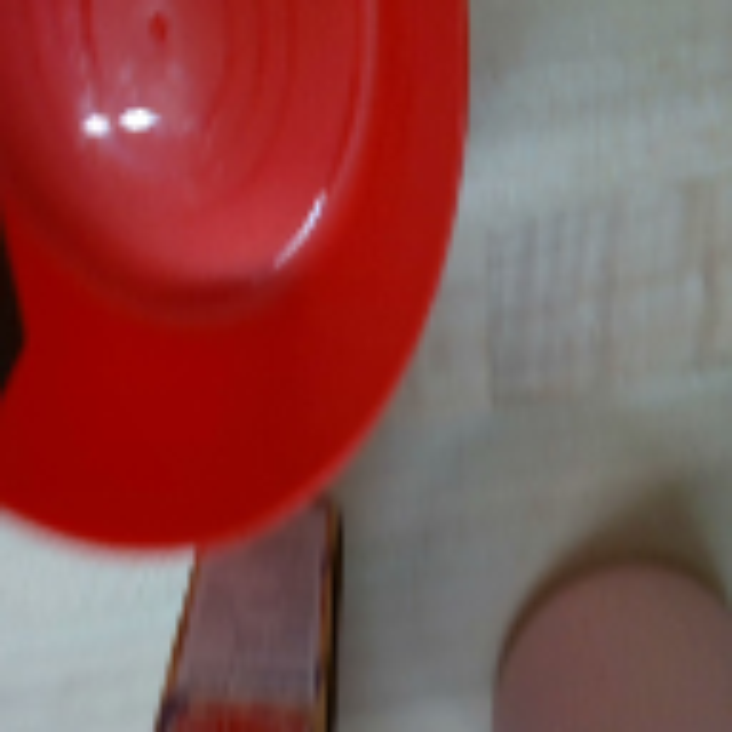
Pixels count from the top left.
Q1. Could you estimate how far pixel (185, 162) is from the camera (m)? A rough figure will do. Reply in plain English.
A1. The camera sees pixel (185, 162) at a depth of 0.14 m.

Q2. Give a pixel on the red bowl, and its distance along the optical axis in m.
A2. (214, 260), 0.15 m

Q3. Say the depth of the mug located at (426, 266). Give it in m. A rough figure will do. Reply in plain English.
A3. I'd need a view that shows the mug, and this one doesn't.

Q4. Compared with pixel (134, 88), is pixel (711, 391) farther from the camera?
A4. yep

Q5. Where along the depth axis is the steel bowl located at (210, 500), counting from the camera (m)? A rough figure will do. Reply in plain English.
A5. I don't see any steel bowl in this image.

